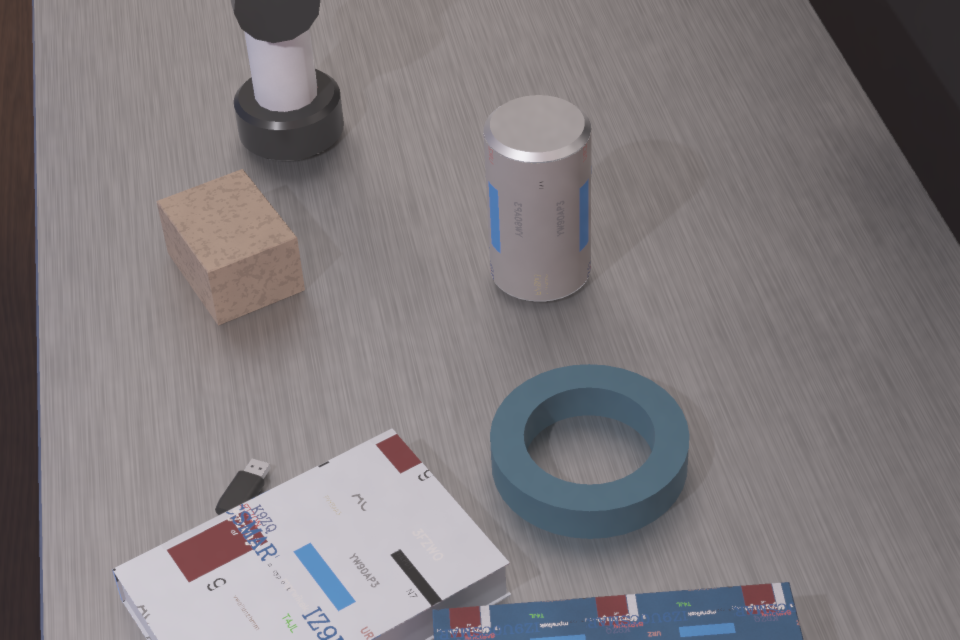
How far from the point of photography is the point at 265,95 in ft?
3.981

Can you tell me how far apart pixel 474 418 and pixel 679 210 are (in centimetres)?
23.5

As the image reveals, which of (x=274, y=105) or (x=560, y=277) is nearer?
(x=560, y=277)

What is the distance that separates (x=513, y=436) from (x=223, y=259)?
0.228 meters

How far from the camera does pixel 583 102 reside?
1270mm

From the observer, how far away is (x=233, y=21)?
136.7 cm

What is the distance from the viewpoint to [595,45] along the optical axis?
52.08 inches

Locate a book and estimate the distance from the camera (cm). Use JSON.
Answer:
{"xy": [321, 559], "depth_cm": 93.3}

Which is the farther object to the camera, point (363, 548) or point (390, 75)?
point (390, 75)

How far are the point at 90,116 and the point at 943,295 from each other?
24.73 inches

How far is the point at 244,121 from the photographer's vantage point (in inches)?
48.03

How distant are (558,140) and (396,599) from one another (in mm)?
301

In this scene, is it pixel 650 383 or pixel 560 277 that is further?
pixel 560 277

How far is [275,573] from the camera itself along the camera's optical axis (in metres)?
0.927

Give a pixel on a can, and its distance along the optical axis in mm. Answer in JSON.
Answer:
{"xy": [538, 197], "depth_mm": 1051}

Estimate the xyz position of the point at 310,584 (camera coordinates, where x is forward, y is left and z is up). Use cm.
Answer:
(92.1, 9.1, -14.1)

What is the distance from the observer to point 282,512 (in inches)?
37.73

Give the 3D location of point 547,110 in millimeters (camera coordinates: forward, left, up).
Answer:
(1062, -42, 129)

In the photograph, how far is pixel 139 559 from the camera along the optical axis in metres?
0.938
